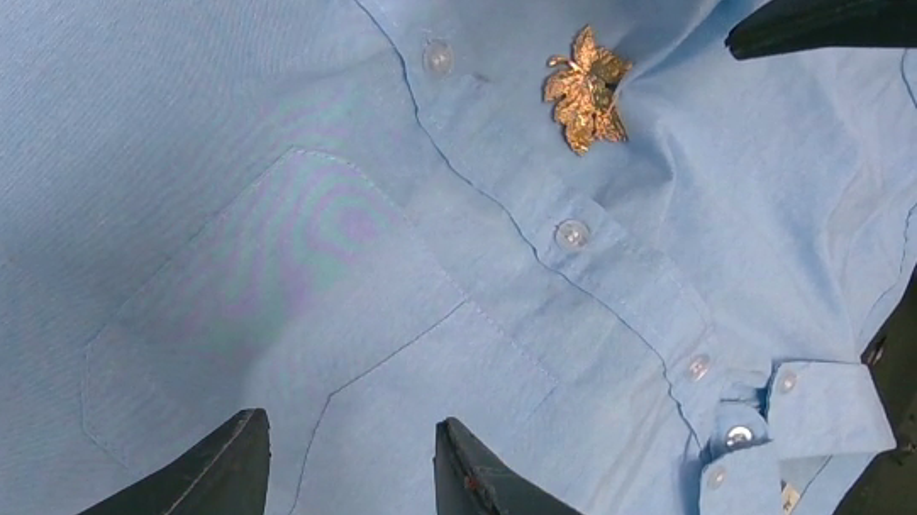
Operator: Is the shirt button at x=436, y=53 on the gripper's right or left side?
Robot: right
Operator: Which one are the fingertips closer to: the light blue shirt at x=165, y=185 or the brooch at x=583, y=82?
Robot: light blue shirt
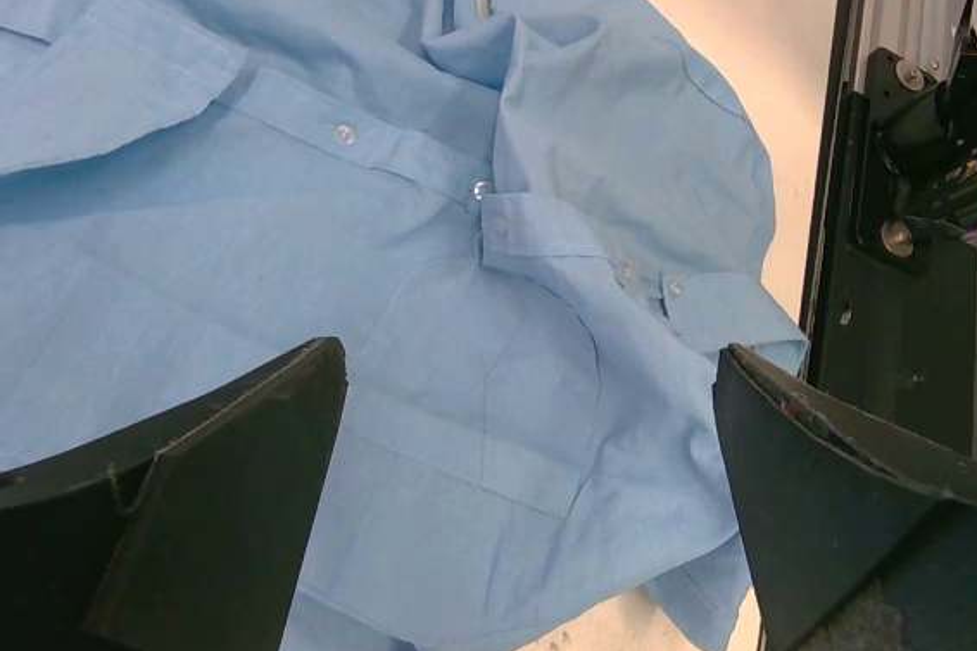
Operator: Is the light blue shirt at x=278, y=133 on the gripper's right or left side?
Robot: left
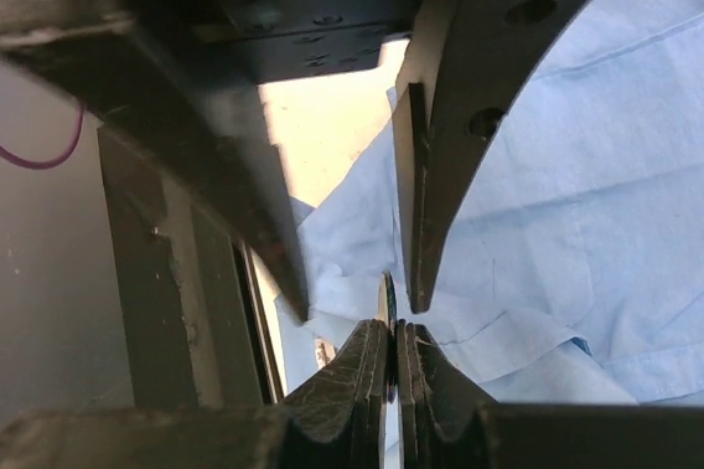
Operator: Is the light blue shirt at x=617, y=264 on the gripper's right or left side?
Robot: right
